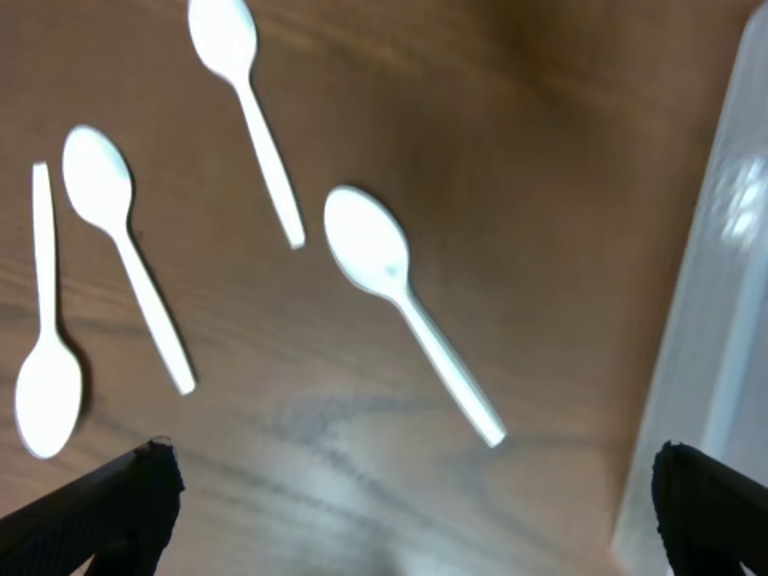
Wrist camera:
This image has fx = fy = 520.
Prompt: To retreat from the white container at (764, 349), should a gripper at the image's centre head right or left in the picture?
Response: left

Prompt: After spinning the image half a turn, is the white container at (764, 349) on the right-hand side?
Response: no

